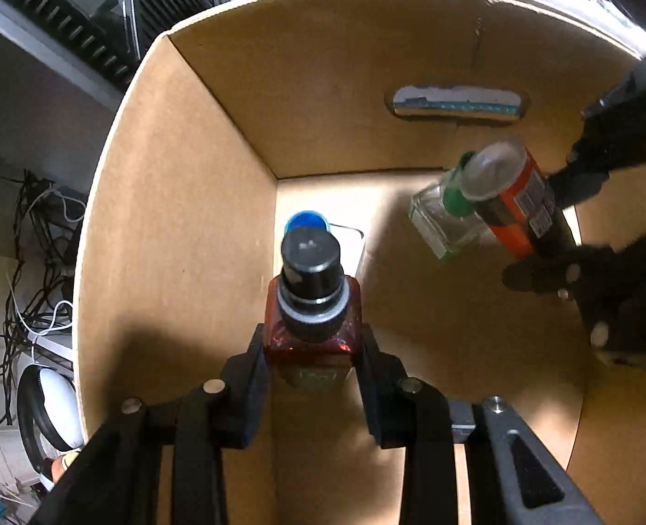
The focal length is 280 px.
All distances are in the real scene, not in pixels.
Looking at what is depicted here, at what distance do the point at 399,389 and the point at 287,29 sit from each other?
139 millimetres

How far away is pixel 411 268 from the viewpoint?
0.193 metres

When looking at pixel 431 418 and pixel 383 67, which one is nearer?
pixel 431 418

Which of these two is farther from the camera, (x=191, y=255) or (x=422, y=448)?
(x=191, y=255)

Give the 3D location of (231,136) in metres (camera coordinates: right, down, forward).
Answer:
(-0.054, -0.075, 0.151)

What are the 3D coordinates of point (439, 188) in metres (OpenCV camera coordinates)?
(0.070, -0.044, 0.158)

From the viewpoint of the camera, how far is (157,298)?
0.097 m

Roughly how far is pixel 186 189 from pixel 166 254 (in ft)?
0.105

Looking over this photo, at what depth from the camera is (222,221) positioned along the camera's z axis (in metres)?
0.148

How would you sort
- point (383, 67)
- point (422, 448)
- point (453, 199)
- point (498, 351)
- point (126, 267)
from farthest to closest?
point (498, 351) > point (453, 199) > point (383, 67) > point (126, 267) > point (422, 448)

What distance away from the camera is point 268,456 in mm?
175

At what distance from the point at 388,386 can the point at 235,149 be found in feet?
0.491

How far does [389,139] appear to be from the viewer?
17.0 centimetres

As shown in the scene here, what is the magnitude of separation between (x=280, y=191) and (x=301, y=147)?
0.052 meters

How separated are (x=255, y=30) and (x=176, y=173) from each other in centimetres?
7.2

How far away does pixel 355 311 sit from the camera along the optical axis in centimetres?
10.3

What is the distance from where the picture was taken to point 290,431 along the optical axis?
0.187m

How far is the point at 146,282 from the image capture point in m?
0.092

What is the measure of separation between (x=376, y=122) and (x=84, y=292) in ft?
0.544

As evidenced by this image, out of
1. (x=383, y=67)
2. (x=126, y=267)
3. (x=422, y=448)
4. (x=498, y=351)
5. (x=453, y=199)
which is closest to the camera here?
(x=422, y=448)

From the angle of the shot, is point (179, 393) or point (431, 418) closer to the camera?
point (431, 418)

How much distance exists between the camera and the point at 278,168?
20.5 centimetres

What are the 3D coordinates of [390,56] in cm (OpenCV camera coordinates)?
(3.2, -9.4, 10.3)
